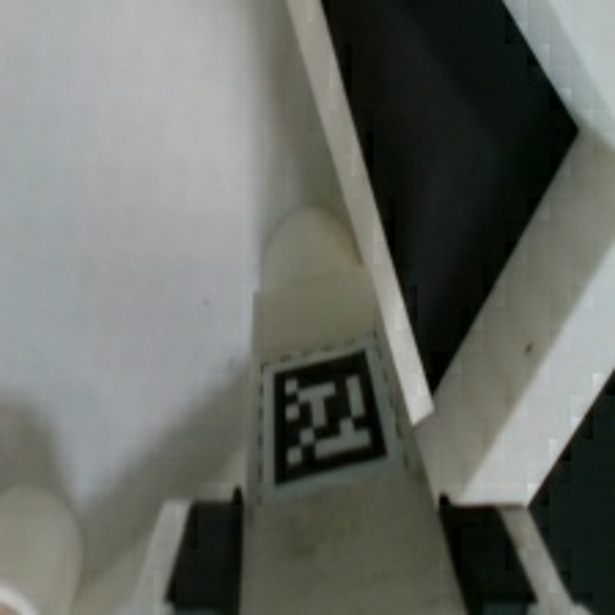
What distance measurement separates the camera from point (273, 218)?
137 millimetres

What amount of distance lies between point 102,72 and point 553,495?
0.607 ft

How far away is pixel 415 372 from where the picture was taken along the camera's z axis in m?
0.150

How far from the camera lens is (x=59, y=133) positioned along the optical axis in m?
0.125

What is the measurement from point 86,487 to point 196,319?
57mm

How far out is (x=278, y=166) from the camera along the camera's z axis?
0.133 metres

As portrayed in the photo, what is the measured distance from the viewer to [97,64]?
0.121 m

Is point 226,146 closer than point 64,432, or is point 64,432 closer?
point 226,146

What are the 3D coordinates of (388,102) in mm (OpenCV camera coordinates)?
(23, -34, 132)

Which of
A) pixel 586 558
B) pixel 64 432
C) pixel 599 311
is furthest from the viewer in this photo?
pixel 586 558

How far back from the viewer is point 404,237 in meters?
0.144

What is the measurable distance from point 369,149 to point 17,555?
0.132m

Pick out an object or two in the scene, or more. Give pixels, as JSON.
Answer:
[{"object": "leg", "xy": [330, 372]}]

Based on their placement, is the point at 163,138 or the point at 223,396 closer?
the point at 163,138

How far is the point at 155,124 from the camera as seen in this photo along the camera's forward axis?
4.98 inches

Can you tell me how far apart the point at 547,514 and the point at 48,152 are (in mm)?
197

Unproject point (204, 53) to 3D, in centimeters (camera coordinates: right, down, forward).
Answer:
(-3.0, -4.0, 12.3)

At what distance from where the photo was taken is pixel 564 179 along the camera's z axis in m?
0.136
